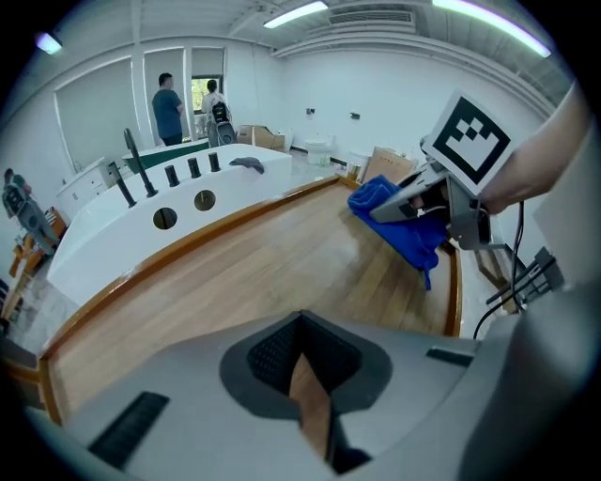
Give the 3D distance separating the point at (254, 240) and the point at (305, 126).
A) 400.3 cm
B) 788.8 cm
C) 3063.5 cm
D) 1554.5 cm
A)
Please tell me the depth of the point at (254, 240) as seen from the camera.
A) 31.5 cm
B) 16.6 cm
B)
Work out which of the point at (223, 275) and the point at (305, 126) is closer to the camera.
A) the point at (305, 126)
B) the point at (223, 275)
B)
